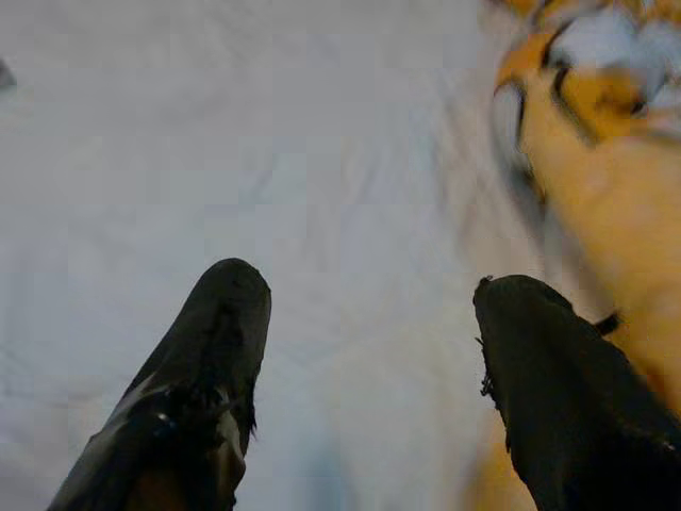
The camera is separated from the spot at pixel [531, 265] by 26.4 cm.
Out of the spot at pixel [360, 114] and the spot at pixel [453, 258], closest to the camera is the spot at pixel [453, 258].
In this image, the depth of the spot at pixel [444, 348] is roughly 22.3 cm.
